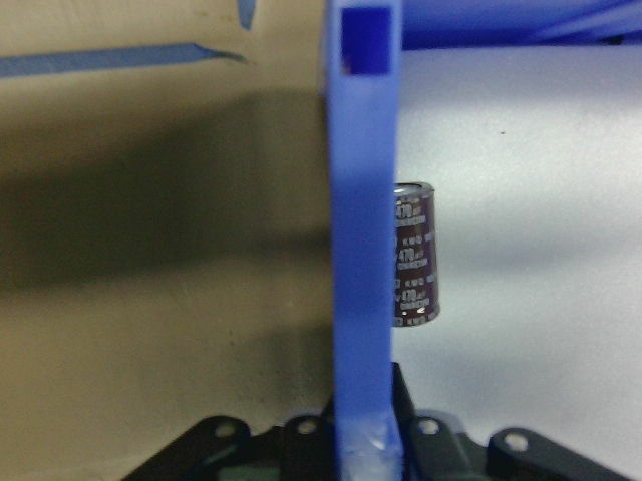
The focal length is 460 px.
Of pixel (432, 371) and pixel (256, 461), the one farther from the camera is pixel (432, 371).
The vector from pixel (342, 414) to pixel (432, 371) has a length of 13.7 cm.
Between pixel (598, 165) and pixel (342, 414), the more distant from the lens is pixel (598, 165).
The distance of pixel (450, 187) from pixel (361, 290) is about 11.2 cm.
